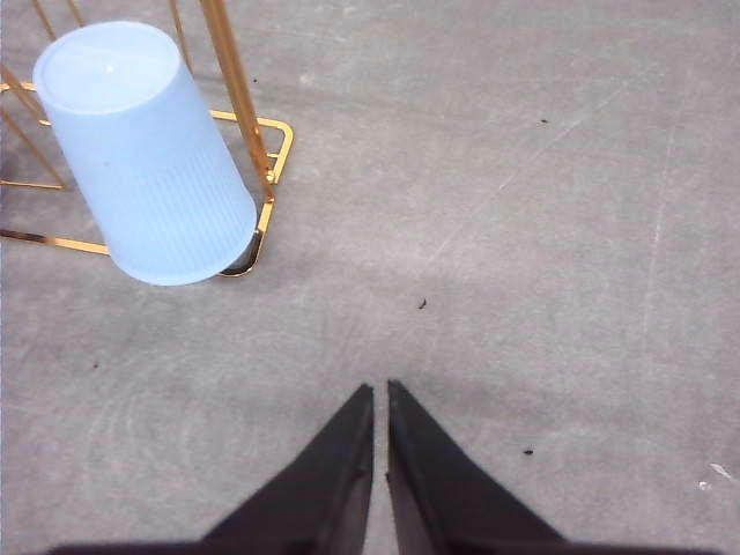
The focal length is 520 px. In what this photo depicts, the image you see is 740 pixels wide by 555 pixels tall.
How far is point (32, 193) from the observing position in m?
0.36

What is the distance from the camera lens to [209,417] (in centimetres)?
29.2

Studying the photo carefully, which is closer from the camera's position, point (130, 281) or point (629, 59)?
point (130, 281)

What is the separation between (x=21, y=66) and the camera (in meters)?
0.41

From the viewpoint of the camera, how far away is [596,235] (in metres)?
0.35

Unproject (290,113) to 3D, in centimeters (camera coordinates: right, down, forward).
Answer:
(-6.8, -12.3, 39.7)

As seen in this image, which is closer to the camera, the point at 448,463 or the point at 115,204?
the point at 448,463

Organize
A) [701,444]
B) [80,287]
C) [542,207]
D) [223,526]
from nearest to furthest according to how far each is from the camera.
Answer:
[223,526] → [701,444] → [80,287] → [542,207]

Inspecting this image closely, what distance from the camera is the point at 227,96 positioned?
40.4 cm

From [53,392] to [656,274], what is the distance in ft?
1.22

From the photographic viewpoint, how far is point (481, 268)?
0.34m

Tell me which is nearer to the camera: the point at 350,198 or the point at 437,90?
the point at 350,198

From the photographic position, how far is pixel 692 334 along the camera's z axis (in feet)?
1.05

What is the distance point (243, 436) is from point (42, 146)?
26.3 cm

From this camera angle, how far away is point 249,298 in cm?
32.6

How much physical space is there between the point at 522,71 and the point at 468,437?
0.968 ft

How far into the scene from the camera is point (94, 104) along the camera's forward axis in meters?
0.19

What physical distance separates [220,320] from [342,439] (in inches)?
9.53

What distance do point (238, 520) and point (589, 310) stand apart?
0.30 metres

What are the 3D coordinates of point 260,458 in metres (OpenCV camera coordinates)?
(-0.064, 0.098, 0.283)

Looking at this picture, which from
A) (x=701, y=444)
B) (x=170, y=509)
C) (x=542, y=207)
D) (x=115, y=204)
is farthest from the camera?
(x=542, y=207)

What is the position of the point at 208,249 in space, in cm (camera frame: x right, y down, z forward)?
(-8.7, -1.4, 26.7)
